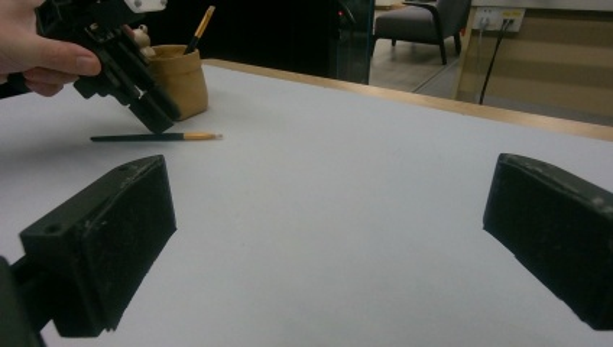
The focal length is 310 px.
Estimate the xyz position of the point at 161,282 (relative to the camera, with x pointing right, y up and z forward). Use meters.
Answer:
(-0.089, -0.067, 0.192)

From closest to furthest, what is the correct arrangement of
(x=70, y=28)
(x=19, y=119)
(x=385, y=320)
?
1. (x=385, y=320)
2. (x=70, y=28)
3. (x=19, y=119)

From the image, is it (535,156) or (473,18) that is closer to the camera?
(535,156)

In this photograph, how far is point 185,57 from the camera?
0.363m

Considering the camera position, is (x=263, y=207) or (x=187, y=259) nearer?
(x=187, y=259)

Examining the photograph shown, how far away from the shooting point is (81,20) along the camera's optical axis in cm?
27.9

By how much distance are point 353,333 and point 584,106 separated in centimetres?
154.3

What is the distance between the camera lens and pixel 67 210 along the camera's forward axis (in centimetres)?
6.0

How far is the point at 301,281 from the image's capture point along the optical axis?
19.0cm

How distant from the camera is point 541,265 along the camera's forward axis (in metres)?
0.076

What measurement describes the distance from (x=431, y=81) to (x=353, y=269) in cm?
285.6

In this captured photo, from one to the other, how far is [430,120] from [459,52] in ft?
12.265

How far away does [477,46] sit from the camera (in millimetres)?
1348

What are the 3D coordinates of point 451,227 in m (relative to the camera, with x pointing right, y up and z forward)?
(0.104, -0.038, 0.222)

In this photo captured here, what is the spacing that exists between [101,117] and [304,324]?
0.397m

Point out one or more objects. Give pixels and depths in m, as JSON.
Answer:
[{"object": "cup", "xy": [177, 80], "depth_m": 0.371}, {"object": "brush", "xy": [155, 136], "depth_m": 0.350}]

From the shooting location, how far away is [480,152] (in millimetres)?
306

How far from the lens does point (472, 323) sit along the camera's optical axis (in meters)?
0.163
